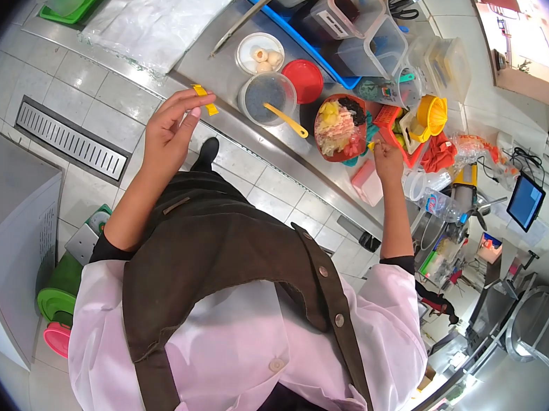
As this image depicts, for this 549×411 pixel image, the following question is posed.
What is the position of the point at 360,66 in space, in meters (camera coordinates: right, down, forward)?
(0.176, -0.292, 0.354)

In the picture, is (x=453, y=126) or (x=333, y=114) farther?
(x=453, y=126)

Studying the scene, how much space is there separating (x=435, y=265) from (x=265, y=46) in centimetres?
196.8

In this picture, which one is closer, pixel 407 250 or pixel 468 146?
pixel 407 250

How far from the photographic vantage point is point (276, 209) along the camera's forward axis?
157.0cm

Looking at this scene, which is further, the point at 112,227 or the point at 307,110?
the point at 307,110

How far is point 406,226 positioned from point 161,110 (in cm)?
46.2

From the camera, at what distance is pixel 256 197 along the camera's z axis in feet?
4.880

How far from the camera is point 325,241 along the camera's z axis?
1.997 meters

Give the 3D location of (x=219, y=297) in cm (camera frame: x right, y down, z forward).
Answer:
(-4.8, 8.0, 17.2)

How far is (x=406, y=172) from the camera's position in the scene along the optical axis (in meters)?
0.612

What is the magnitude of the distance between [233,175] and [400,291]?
3.998 feet

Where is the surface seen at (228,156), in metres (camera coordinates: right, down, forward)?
(-0.273, -0.290, 1.244)

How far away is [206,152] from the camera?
3.776 ft

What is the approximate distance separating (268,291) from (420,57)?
2.030ft

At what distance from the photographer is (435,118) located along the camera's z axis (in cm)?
48.4

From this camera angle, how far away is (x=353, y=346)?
6.68 inches

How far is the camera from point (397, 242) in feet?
1.238

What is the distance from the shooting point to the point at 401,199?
1.268 feet

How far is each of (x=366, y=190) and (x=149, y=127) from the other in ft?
1.944

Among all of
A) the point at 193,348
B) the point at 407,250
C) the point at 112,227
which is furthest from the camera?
the point at 407,250

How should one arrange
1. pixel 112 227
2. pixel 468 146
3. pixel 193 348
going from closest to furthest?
pixel 193 348 < pixel 112 227 < pixel 468 146

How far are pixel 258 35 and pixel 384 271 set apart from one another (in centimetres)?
54.0
